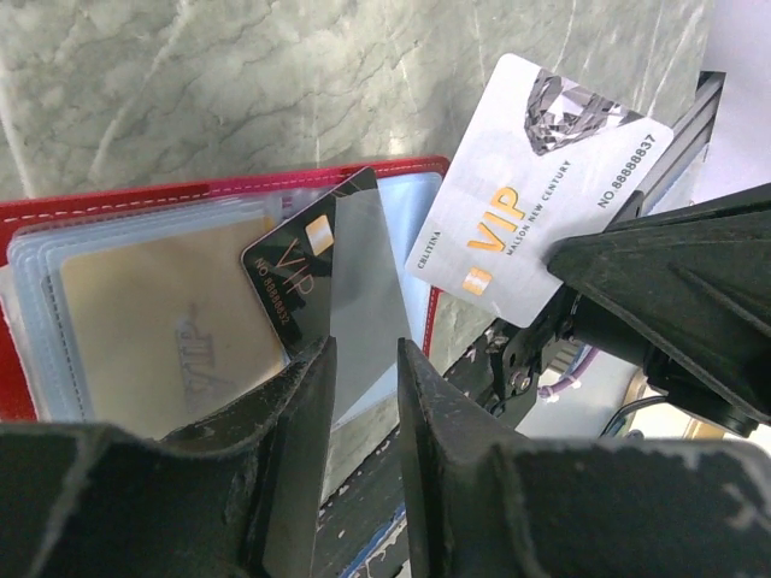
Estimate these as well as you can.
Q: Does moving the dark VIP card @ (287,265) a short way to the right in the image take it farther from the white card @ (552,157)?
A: No.
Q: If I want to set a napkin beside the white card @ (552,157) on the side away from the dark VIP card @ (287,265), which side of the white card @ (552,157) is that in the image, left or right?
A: Right.
